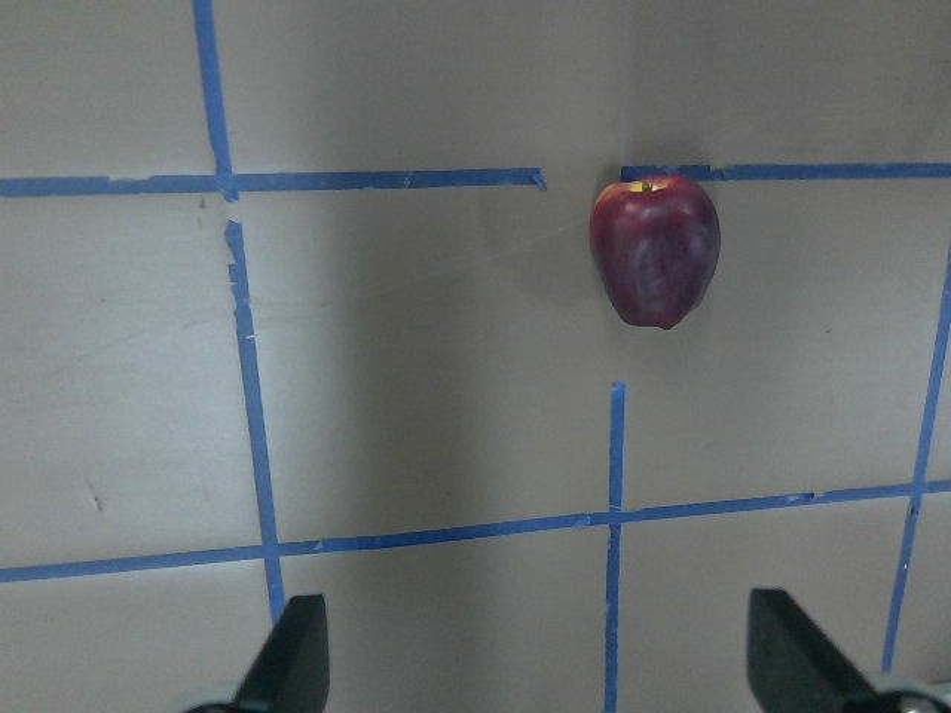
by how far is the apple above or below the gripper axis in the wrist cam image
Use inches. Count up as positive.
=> +4.1
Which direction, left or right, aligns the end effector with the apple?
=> right
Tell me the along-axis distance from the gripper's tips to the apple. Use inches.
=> 9.1
